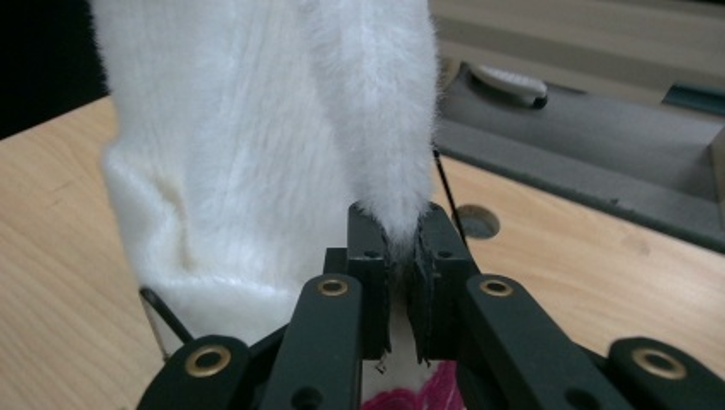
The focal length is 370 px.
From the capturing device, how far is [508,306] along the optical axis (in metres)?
0.07

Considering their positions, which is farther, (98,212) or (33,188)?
(33,188)

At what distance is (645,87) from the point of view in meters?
1.10

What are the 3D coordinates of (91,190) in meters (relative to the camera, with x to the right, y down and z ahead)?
(-0.295, -0.015, 0.402)

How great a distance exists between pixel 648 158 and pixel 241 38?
1.79 metres

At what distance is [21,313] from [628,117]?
6.880 ft

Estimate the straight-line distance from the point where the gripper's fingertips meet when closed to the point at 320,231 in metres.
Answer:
0.04

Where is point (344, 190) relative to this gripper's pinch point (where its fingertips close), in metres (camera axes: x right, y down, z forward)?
(-0.015, -0.011, 0.014)

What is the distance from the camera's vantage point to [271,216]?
154mm

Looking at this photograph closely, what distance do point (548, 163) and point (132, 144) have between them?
1.52 meters

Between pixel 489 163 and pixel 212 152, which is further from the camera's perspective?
pixel 489 163

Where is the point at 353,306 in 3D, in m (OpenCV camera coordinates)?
(-0.002, 0.018, 0.065)

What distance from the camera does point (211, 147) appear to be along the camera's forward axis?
159 millimetres

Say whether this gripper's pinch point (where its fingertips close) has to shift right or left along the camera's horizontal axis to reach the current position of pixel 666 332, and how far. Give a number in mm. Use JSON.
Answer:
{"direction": "right", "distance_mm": 237}

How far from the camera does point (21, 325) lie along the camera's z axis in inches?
11.40

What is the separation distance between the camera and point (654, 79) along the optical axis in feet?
3.53

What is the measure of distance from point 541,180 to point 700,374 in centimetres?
144.9

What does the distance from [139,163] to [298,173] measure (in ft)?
0.27

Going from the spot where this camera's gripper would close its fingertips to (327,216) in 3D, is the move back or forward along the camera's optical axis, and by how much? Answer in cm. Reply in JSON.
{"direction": "forward", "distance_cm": 2.7}

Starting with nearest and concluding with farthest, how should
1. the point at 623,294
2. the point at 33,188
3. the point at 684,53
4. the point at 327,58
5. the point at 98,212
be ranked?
the point at 327,58 < the point at 623,294 < the point at 98,212 < the point at 33,188 < the point at 684,53

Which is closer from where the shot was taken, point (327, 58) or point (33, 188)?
point (327, 58)

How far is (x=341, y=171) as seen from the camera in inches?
4.83

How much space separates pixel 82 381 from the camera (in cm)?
25.9

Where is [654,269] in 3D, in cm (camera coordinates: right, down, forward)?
(27.2, 6.0, 34.2)

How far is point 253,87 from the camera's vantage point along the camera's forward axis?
0.14 meters

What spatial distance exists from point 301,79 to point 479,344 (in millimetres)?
94

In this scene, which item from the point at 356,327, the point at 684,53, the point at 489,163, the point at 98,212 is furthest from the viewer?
the point at 489,163
